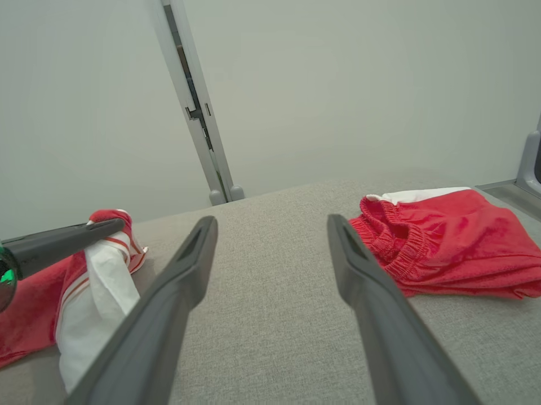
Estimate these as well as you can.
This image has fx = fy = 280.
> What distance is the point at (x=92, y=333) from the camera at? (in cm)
21.4 cm.
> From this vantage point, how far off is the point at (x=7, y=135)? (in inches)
28.4 in.
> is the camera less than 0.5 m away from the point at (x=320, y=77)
No.
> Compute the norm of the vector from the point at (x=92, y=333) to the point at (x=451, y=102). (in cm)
100.4 cm.
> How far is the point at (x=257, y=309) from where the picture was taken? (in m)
0.291 m.
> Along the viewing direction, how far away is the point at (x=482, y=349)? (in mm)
225 mm.
